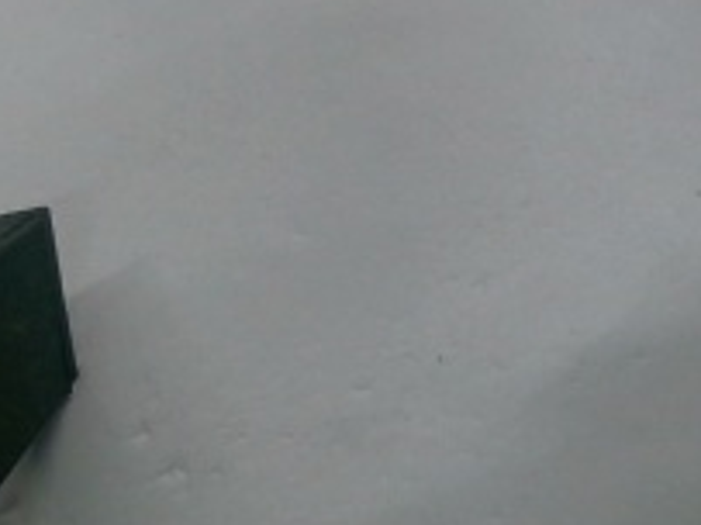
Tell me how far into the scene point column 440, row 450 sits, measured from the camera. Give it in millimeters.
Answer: 91
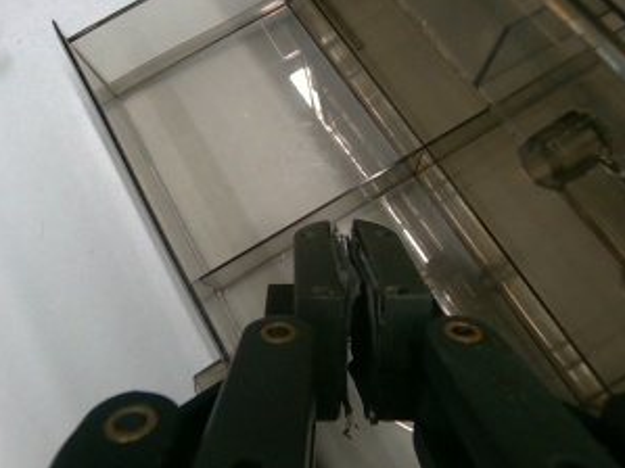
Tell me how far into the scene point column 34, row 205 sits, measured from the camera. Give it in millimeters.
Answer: 135
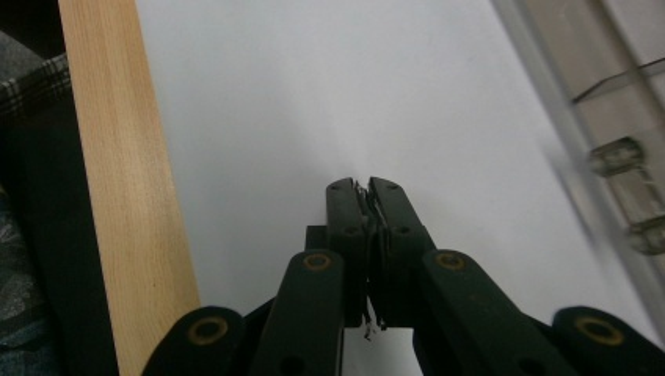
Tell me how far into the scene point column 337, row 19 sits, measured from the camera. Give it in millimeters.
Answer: 140
